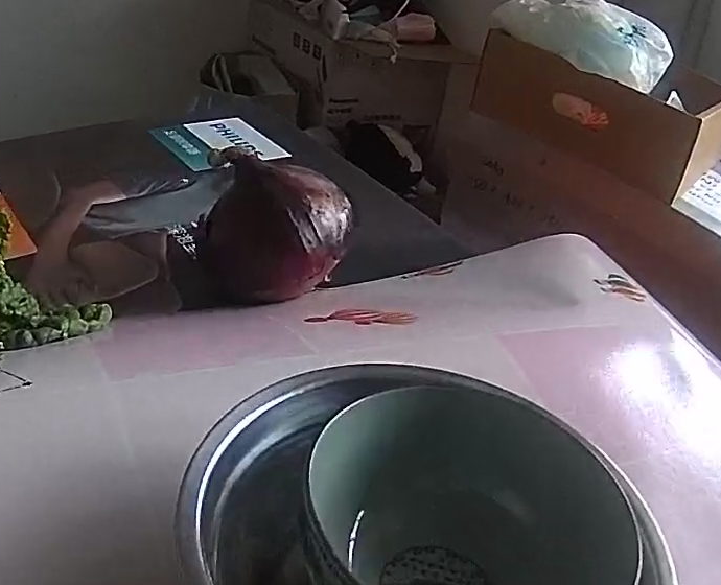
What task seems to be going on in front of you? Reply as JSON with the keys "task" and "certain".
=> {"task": "possibly handling or sorting items on a table", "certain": false}
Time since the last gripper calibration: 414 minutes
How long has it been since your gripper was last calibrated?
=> 414 minutes
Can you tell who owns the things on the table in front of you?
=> No, I can't tell from the photo who owns them.
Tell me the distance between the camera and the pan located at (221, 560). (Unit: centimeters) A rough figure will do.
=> 22 centimetres or so.
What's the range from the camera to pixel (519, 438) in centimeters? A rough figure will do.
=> I'd say 28 centimetres.
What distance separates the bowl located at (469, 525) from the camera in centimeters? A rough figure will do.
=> 27 centimetres, roughly.
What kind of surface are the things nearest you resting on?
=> A pale pink, patterned tabletop
